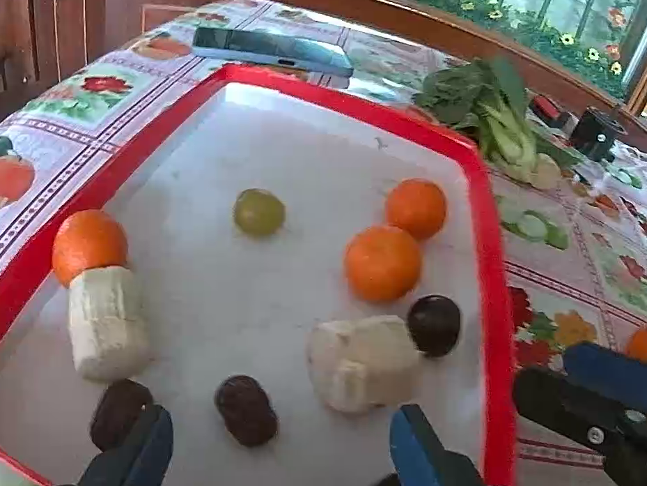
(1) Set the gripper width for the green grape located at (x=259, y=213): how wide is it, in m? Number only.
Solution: 0.026
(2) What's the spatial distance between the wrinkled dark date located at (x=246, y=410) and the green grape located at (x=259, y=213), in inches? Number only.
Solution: 4.0
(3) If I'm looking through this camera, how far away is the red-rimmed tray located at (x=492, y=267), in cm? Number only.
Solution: 20.5
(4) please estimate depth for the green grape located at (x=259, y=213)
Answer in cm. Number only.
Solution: 20.5
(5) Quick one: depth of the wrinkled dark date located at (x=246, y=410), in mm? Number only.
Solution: 142
